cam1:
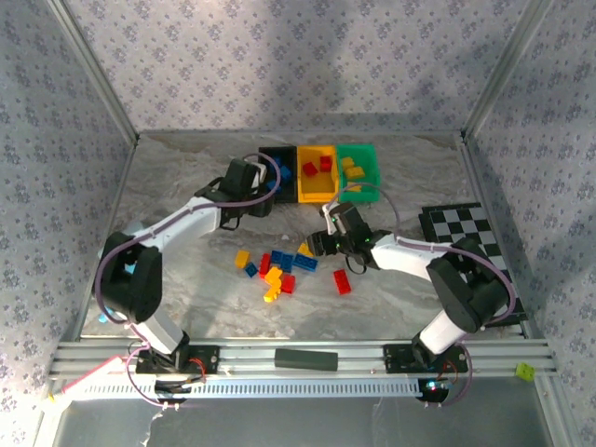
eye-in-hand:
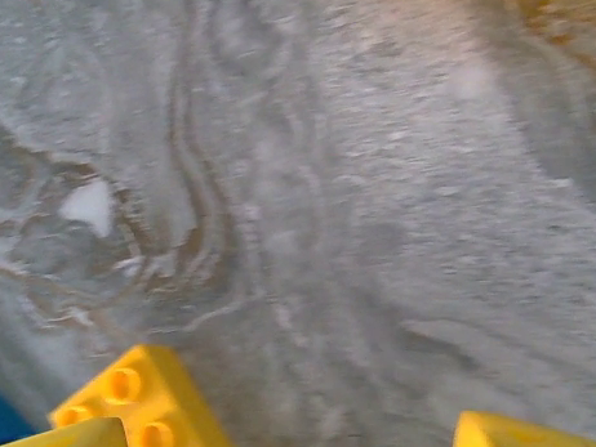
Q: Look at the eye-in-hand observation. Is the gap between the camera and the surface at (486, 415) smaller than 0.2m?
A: Yes
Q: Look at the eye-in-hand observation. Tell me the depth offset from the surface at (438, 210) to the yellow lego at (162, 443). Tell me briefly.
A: Approximately -0.024m.
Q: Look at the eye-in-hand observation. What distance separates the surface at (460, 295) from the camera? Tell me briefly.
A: 0.135m.
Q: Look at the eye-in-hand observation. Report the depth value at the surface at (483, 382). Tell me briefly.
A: Its depth is about 0.127m.
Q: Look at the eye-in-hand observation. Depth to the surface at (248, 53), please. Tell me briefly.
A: About 0.172m from the camera.
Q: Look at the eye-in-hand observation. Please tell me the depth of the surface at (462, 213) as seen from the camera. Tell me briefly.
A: About 0.141m.
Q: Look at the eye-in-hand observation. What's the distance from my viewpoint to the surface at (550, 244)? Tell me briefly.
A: 0.134m or so.
